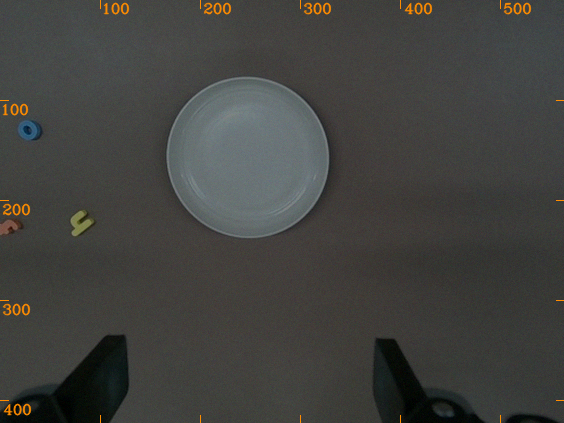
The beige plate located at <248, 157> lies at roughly 531 mm from the camera.
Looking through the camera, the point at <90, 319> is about 603 mm away.
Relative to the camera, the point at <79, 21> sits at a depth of 501 mm.
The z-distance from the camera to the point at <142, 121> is 529 mm.
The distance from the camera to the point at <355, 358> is 602 mm.
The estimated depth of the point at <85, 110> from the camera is 528 mm.
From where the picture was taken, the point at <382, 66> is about 503 mm away.
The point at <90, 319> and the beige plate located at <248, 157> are 328 mm apart.
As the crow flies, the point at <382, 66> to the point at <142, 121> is 306 mm.
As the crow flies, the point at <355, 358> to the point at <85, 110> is 494 mm.
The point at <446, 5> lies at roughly 483 mm from the camera.
